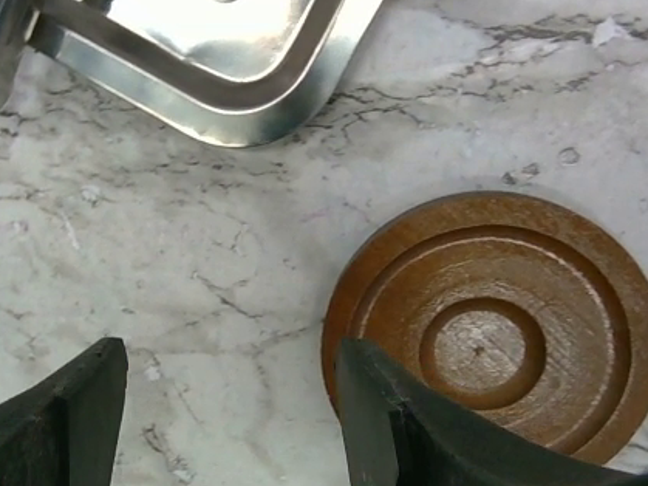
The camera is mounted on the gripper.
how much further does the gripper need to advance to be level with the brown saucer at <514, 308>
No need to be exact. Looks like 0.04 m.
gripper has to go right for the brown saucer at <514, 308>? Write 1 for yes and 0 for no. 1
